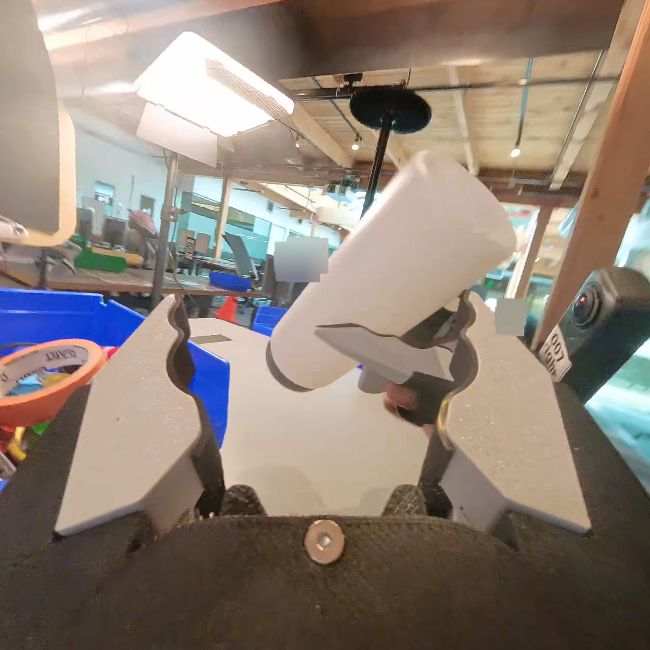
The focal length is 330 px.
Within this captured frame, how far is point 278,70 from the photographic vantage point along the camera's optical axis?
2.467 meters

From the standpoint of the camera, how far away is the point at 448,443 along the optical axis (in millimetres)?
70

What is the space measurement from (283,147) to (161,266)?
16.18 inches

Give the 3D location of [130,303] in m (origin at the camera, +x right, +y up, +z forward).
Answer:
(-1.153, 0.128, 1.921)

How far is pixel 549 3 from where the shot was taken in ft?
5.379

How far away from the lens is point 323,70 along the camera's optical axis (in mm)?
2287

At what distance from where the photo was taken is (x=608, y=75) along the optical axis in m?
2.493

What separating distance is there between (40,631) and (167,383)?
0.047 meters

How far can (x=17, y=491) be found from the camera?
0.061 metres

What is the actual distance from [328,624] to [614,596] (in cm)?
4.3

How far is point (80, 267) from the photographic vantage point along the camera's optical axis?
78.19 inches

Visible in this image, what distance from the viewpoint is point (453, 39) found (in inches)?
73.36

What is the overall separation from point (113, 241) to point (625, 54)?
190.32 inches

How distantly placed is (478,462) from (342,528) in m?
0.031

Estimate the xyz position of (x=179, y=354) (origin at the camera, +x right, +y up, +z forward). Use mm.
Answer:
(-43, -9, 96)

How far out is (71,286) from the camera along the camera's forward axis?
5.068 ft

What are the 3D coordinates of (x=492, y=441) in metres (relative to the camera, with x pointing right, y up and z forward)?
(0.036, -0.025, 0.070)

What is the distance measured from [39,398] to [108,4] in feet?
11.879
